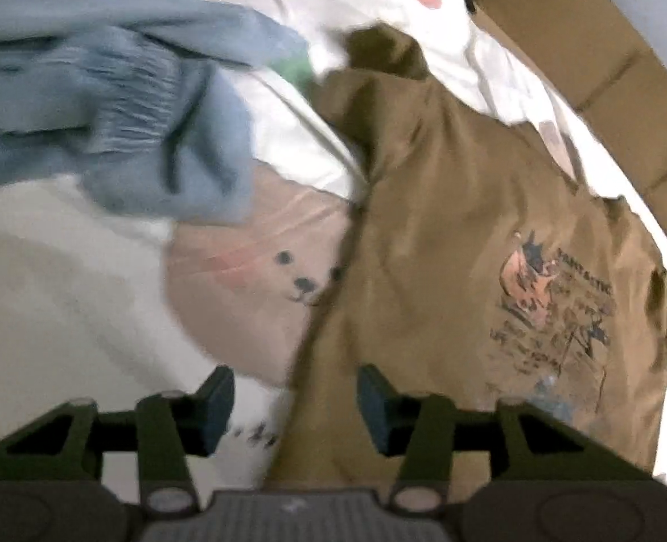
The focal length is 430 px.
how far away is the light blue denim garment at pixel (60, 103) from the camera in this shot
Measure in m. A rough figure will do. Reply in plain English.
Its depth is about 0.22 m.
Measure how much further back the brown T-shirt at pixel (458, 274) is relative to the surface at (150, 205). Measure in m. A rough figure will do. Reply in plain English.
Around 0.09 m deeper.
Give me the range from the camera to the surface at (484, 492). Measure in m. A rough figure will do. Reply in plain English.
It's about 0.06 m away.
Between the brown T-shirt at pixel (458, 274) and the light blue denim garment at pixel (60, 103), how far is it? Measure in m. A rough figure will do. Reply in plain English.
The distance is about 0.35 m.
